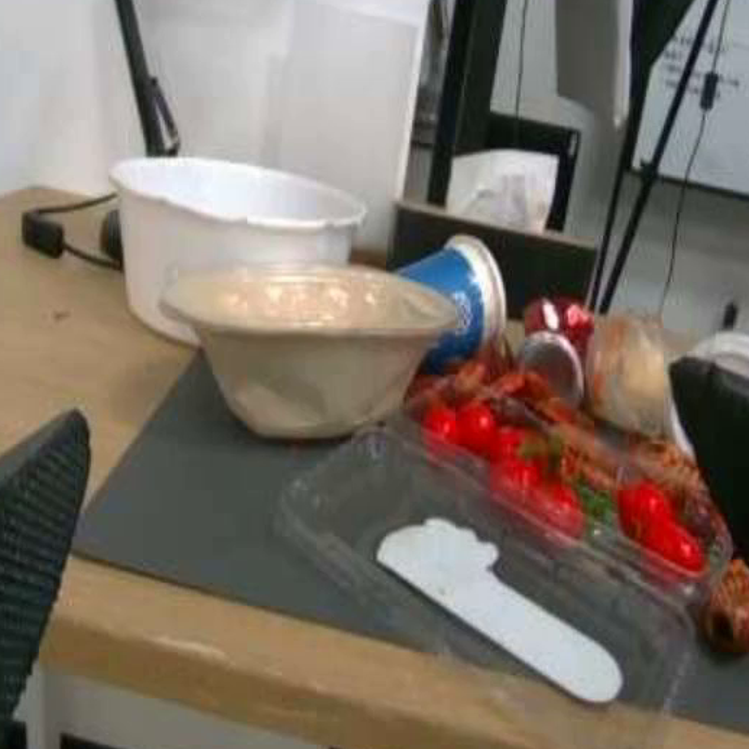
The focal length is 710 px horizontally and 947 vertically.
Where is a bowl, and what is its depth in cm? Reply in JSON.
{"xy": [314, 349], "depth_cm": 41.3}
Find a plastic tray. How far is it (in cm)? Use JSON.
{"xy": [382, 482], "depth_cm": 41.2}
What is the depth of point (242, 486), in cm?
40.3
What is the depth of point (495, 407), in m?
0.490
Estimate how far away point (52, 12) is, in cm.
87.8
